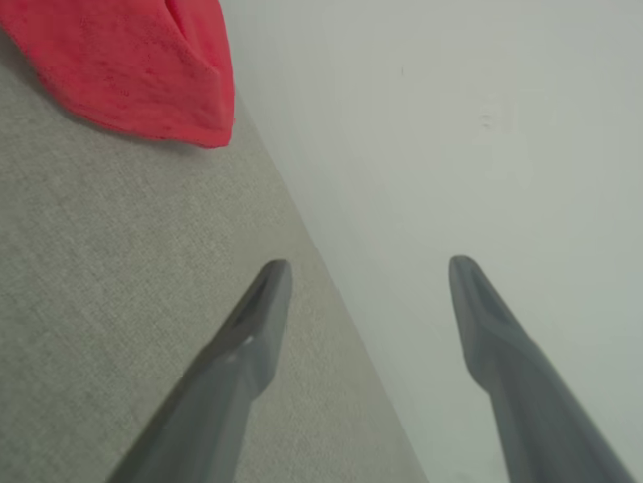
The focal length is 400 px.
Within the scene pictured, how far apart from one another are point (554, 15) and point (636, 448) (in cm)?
82.0

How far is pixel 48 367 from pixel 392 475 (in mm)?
361

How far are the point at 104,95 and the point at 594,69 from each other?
1.864 ft

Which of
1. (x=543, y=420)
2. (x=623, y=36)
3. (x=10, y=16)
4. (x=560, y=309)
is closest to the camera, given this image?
(x=543, y=420)

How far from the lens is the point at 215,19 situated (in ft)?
0.879

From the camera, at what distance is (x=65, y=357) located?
0.175 meters

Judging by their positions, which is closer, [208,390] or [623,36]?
[208,390]

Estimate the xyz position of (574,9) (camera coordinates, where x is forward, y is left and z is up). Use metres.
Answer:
(0.461, -0.325, 0.303)

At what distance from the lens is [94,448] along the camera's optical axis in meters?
0.173

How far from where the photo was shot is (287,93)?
23.33 inches

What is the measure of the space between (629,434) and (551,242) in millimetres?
465

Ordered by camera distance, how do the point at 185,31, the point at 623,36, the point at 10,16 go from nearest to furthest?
1. the point at 10,16
2. the point at 185,31
3. the point at 623,36

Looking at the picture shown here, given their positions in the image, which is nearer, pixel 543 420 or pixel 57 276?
pixel 543 420

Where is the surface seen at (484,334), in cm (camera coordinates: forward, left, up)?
(7.6, -3.3, -1.9)

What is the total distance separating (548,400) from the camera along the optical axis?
0.060 m

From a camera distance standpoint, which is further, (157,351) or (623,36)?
(623,36)

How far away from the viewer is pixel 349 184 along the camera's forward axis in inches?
24.52

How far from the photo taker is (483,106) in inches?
20.94

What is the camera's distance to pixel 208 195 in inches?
11.42

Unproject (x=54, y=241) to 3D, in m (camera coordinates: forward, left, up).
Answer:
(0.187, 0.114, 0.000)

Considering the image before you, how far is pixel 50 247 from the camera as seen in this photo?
0.185 metres

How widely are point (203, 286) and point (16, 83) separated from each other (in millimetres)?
133

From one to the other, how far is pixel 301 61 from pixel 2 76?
0.437 meters
